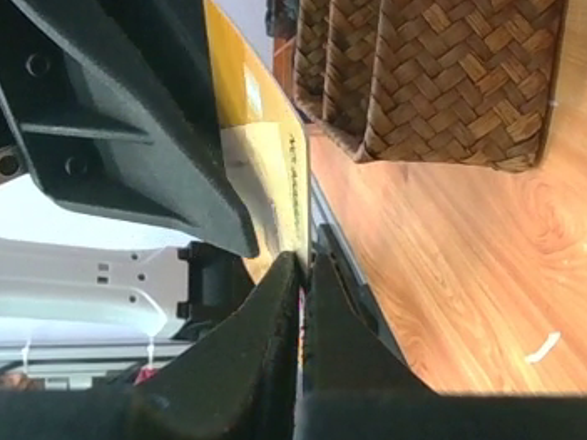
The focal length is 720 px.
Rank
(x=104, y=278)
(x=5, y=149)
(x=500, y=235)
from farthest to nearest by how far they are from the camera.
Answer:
(x=104, y=278)
(x=500, y=235)
(x=5, y=149)

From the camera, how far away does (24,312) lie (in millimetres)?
536

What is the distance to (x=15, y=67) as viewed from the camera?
0.188 meters

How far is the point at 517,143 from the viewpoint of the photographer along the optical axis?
0.306 meters

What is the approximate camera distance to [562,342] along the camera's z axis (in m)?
0.294

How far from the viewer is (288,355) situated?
0.095 m

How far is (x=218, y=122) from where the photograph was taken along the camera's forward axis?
16.8 centimetres

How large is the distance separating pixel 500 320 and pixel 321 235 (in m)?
0.378

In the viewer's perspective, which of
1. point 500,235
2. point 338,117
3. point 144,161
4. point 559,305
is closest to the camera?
point 144,161

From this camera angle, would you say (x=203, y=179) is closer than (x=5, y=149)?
Yes

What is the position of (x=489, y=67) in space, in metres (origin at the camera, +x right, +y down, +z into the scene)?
(0.082, -0.064, 0.293)

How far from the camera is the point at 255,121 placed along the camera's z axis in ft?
0.492

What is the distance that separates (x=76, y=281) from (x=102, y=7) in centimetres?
41.0

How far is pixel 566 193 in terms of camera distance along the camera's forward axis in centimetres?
29.1

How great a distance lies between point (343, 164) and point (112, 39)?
0.527 meters

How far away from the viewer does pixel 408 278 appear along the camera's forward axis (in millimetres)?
488

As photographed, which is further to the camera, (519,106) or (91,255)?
(91,255)

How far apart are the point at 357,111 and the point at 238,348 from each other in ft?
0.990

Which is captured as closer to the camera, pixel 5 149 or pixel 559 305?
pixel 5 149

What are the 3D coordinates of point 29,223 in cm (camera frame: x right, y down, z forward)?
(-32.3, 0.3, 90.4)

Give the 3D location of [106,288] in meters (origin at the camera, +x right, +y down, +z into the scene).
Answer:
(-0.141, 0.051, 0.557)

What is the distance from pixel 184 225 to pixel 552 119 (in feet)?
0.624

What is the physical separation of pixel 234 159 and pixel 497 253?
226 millimetres
